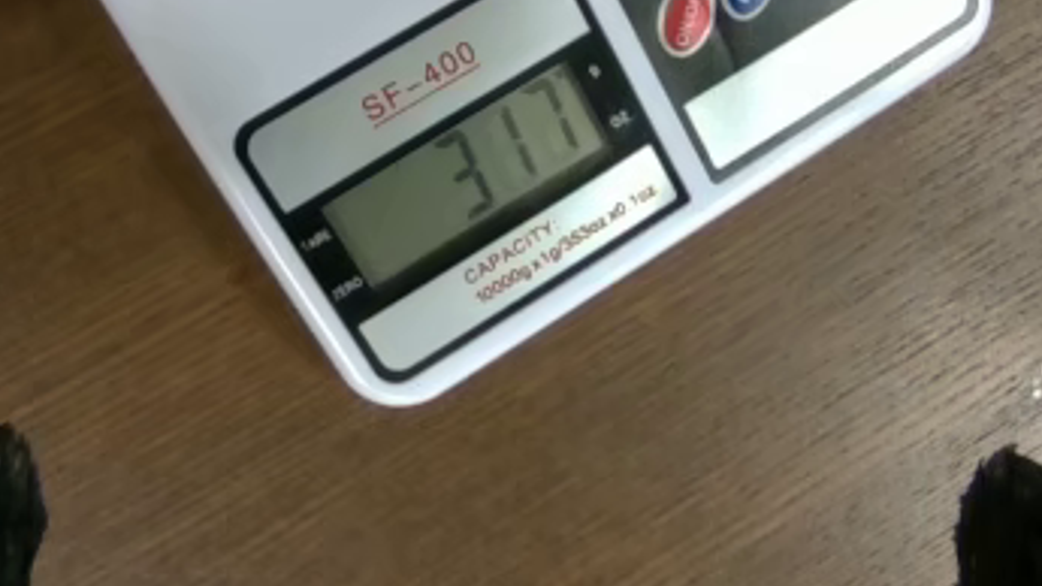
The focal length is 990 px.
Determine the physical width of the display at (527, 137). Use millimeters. around 17 millimeters
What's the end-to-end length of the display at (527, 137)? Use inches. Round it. around 2 inches
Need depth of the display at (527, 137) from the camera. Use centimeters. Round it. around 18 centimeters
